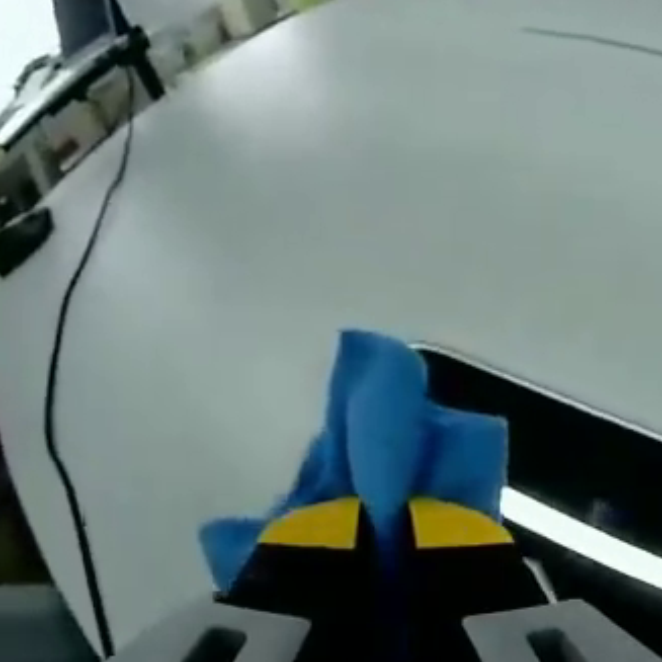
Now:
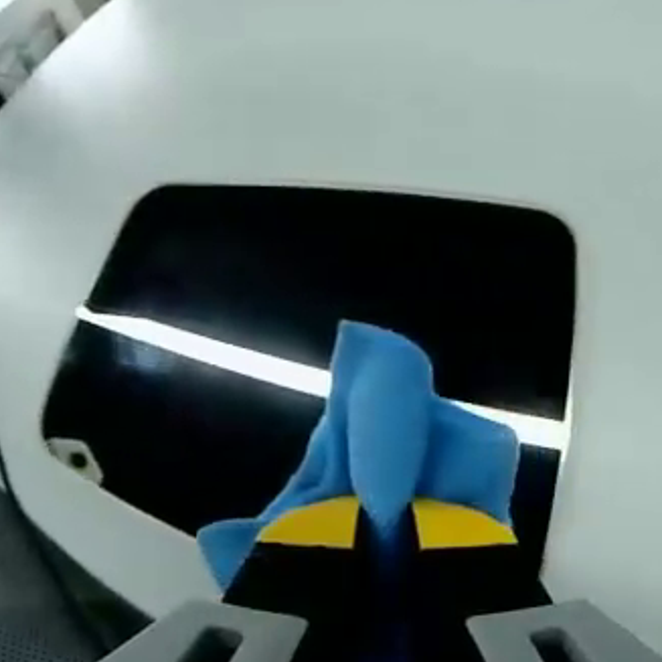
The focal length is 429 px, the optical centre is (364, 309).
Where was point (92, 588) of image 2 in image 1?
out of view
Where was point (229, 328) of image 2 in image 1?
hidden
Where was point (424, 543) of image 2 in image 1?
on the gripper
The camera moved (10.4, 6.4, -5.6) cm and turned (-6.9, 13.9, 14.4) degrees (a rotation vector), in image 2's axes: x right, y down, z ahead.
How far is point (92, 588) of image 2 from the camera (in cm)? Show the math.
In image 1: out of view, so can't triangulate
Depth ≈ 13.0 cm
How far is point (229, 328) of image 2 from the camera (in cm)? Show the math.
In image 1: hidden, so can't triangulate
Depth ≈ 16.8 cm
